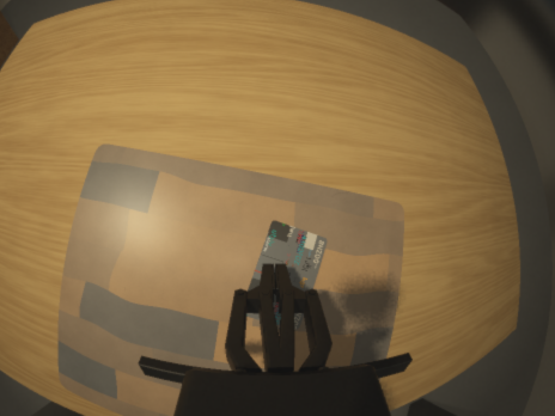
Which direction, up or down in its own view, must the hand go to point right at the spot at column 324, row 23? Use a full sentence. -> The gripper, to aim squarely at the spot at column 324, row 23, must move in the image up.
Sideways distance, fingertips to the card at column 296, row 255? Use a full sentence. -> The horizontal offset in the image from the tool tip to the card at column 296, row 255 is 2.0 centimeters right.
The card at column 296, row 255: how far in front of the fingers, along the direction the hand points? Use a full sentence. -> The along-axis distance from the fingertips to the card at column 296, row 255 works out to 2.6 centimeters.
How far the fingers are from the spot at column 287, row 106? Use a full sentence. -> The separation between the fingertips and the spot at column 287, row 106 measures 16.5 centimeters.
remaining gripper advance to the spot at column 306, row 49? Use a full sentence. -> To be level with the spot at column 306, row 49, the gripper must still advance 16.8 centimeters.
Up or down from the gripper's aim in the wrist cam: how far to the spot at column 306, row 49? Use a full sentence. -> To bring the jaws onto the spot at column 306, row 49 vertically in the wrist view, the gripper should travel 20.9 centimeters up.
